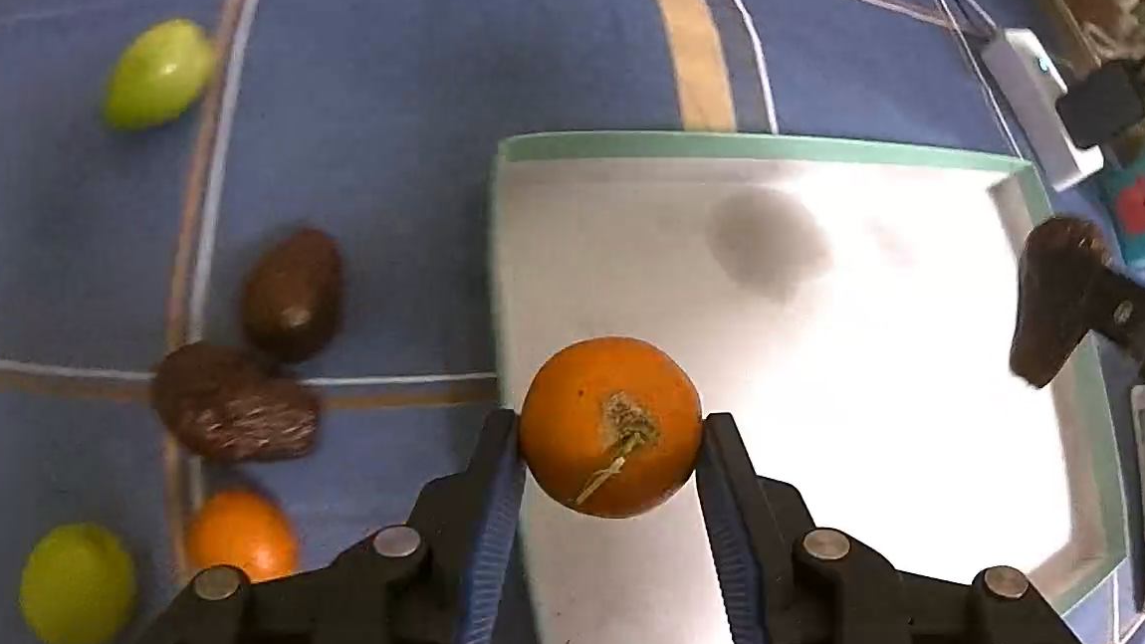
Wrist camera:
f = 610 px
The span of the orange from edge to edge is 1.3 inches.
The image puts the orange at a depth of 4.0 inches.
The distance between the lens and the white tray is 9.5 inches.
Along the camera's viewing axis, the blue tabletop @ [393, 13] is 9.5 inches out.
